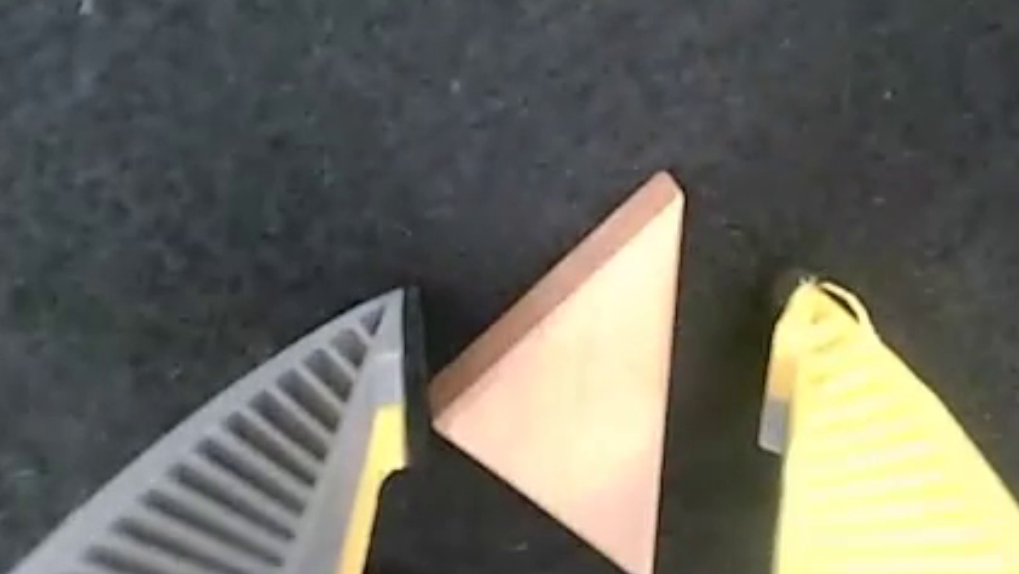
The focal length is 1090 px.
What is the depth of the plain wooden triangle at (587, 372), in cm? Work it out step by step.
True size ≈ 2.6 cm
Edges: (454, 361), (668, 380)
Size in the image = √((668 − 454)² + (380 − 361)²) = 215 px
Depth = focal length × true size / size in the image = 1090 × 2.6 / 215 = 13.2 cm
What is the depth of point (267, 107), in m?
0.12
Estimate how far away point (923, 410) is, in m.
0.10
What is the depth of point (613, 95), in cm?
12.4
